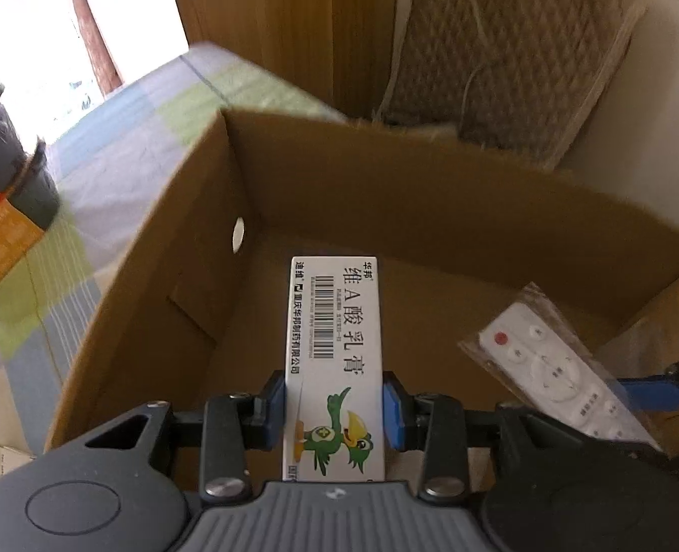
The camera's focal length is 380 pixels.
Q1. Give a pixel on the open cardboard box, and its distance along the optical axis in m. Answer in JSON.
A1. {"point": [152, 290], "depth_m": 0.18}

Q2. What's the depth to the white carton? [m] Round it. Answer in JSON.
A2. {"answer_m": 0.14}

Q3. Depth check: is the surface at <194, 204> in front of the surface at <329, 259> from the camera's point of view? Answer in JSON.
A3. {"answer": false}

Q4. From where this photo was taken, how far away is the surface at <69, 310>? [m] Round it. Answer in JSON.
A4. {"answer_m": 0.28}

Q5. For this image, determine the depth of the checked tablecloth near <107, 133>. [m] Round it. Answer in JSON.
A5. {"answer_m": 0.39}

